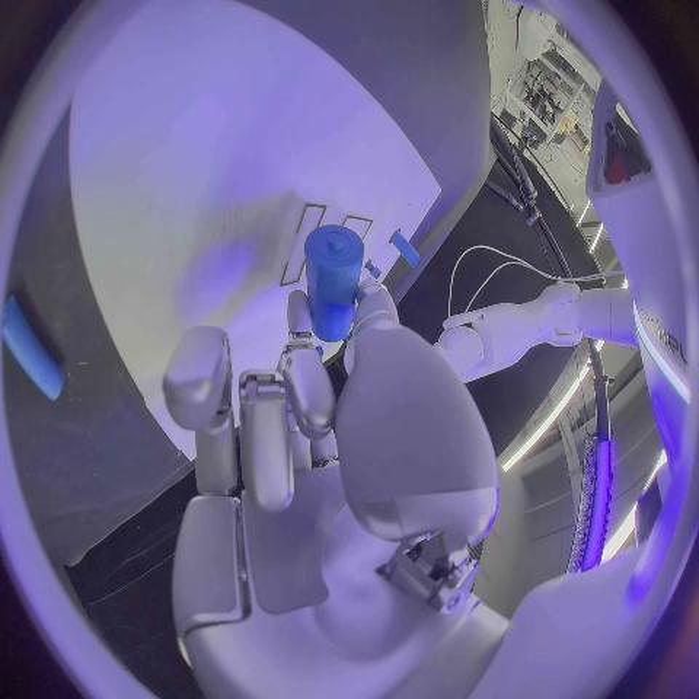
depth reading for pixel (398, 168): 155 mm.
sensor-to-pixel (370, 206) distance: 168 mm.
Euclidean pixel (398, 168)–pixel (408, 150): 18 mm.
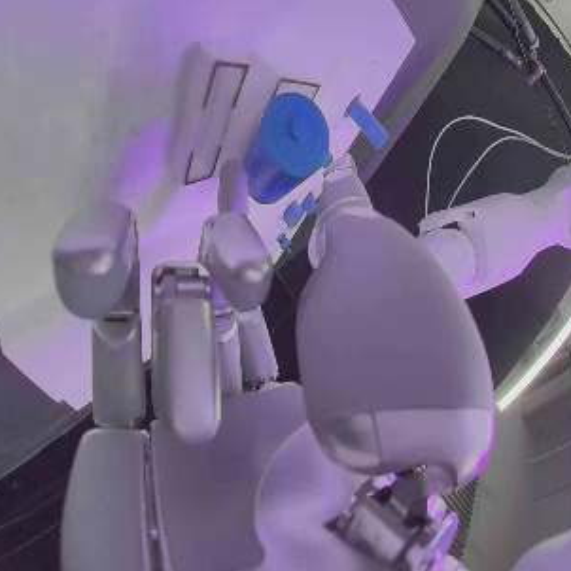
depth reading for pixel (397, 63): 236 mm.
sensor-to-pixel (224, 133) distance: 115 mm.
Euclidean pixel (65, 341)–pixel (61, 112): 145 mm.
